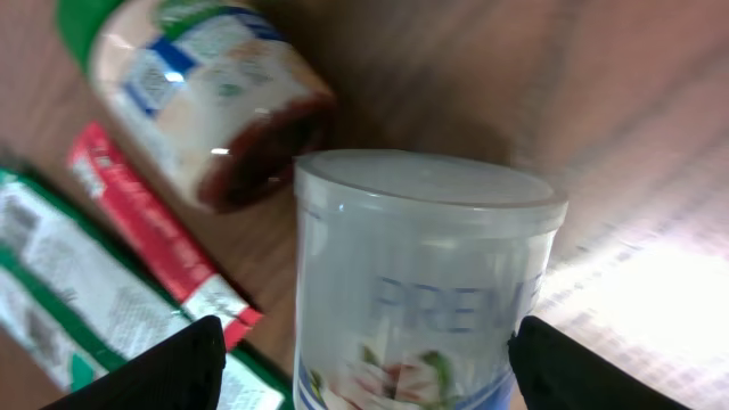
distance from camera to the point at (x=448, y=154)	0.15 m.
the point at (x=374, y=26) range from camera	0.15 m.
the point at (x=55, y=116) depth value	0.23 m.
